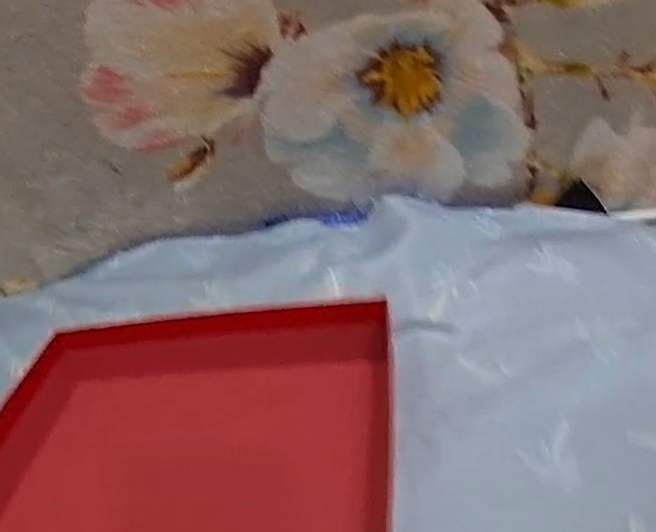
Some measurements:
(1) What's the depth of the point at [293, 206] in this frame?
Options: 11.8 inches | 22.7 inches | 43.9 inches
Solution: 22.7 inches
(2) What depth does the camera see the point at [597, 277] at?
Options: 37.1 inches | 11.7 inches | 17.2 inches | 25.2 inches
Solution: 17.2 inches
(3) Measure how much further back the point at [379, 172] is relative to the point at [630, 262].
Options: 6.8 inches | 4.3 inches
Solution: 4.3 inches
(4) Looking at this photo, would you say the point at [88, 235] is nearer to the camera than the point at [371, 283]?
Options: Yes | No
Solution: No
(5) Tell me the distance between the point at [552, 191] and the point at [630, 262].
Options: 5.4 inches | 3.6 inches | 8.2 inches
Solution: 5.4 inches
